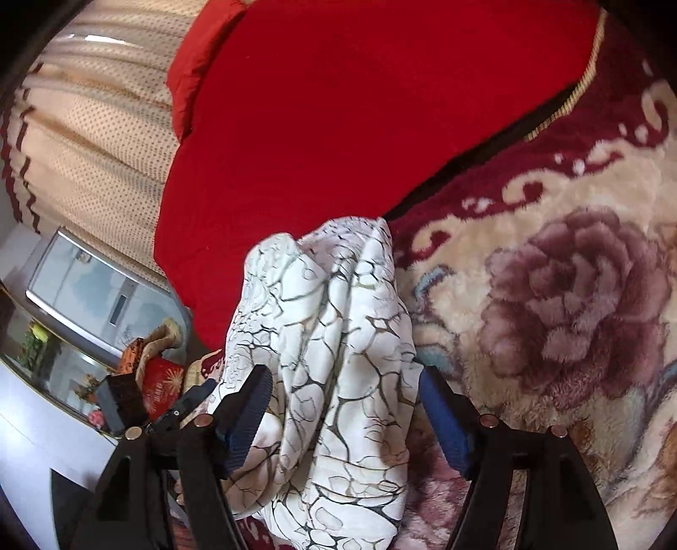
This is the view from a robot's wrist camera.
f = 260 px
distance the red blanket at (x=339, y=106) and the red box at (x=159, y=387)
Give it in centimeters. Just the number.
114.7
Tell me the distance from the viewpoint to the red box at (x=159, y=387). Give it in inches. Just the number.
33.5
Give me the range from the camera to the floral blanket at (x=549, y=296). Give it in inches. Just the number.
4.8
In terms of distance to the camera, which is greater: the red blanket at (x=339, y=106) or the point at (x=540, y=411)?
red blanket at (x=339, y=106)
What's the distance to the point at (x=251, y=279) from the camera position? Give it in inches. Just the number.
10.6
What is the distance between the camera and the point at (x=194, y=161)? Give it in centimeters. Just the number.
52.4
